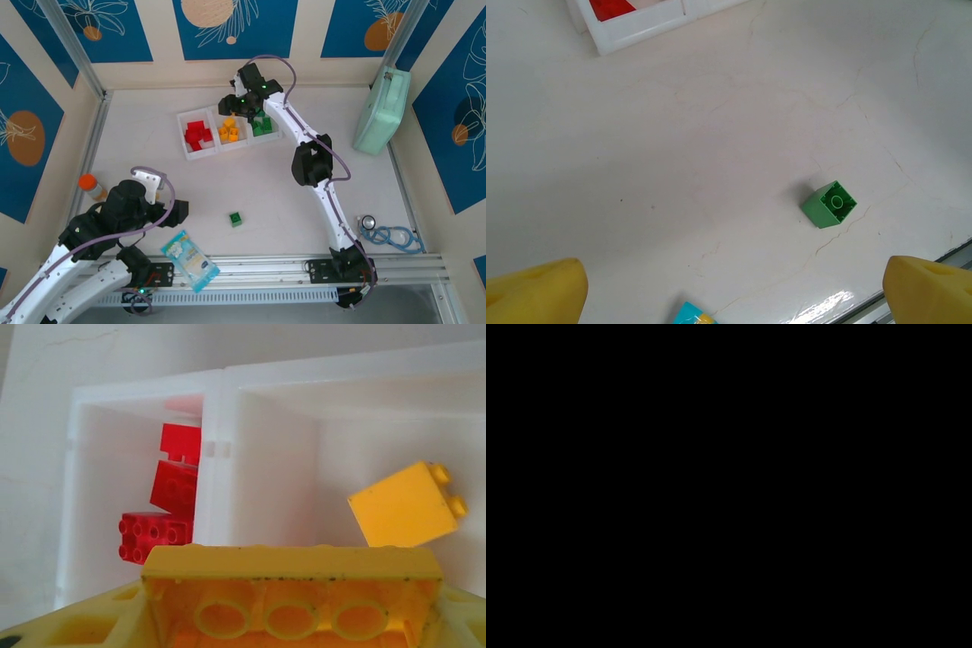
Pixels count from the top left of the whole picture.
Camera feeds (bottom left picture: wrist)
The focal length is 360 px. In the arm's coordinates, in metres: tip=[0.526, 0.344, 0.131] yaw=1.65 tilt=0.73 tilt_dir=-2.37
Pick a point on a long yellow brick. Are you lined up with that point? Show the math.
Long yellow brick: pixel (291, 585)
Spot straight below the gripper: (291, 598)
Offset right in the picture ≈ 0.009 m
Offset up in the picture ≈ 0.007 m
Picture right, in the arm's axes = (cos(yaw), sin(yaw)) = (cos(1.65), sin(1.65)) = (-0.079, 0.997)
Picture up, in the arm's axes = (-sin(yaw), cos(yaw)) = (-0.997, -0.079)
Move = offset right · picture right + offset up · picture up = 0.009 · (-0.079, 0.997) + 0.007 · (-0.997, -0.079) = (-0.008, 0.008) m
New position = tip + move = (0.526, 0.344) + (-0.008, 0.008) = (0.518, 0.352) m
Length of the move = √((-0.008)² + 0.008²) = 0.011 m
Lined up (within 0.02 m)? 0.011 < 0.02, so yes
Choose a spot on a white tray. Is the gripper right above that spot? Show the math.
White tray: pixel (224, 399)
Spot straight below the gripper: (291, 598)
Offset right in the picture ≈ -0.051 m
Offset up in the picture ≈ 0.068 m
Picture right, in the arm's axes = (cos(yaw), sin(yaw)) = (cos(1.65), sin(1.65)) = (-0.079, 0.997)
Picture up, in the arm's axes = (-sin(yaw), cos(yaw)) = (-0.997, -0.079)
Move = offset right · picture right + offset up · picture up = -0.051 · (-0.079, 0.997) + 0.068 · (-0.997, -0.079) = (-0.064, -0.056) m
New position = tip + move = (0.526, 0.344) + (-0.064, -0.056) = (0.462, 0.288) m
Length of the move = √((-0.064)² + (-0.056)²) = 0.085 m
Lined up (within 0.02 m)? 0.085 ≥ 0.02, so no
